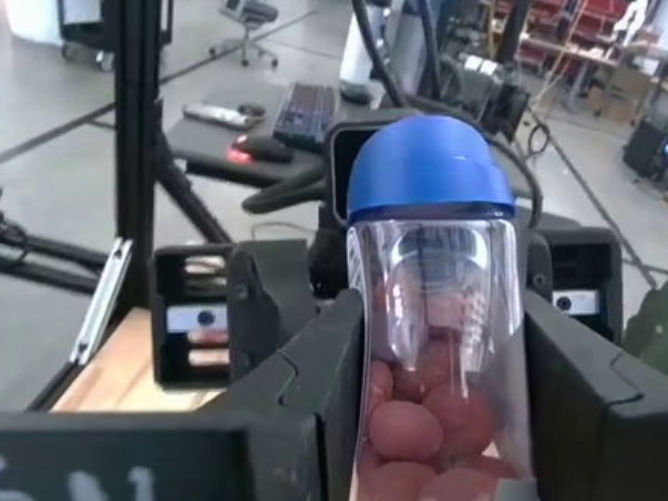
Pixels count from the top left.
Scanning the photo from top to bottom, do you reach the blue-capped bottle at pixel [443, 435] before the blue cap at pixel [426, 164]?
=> no
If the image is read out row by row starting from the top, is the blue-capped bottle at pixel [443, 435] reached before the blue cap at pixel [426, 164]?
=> no
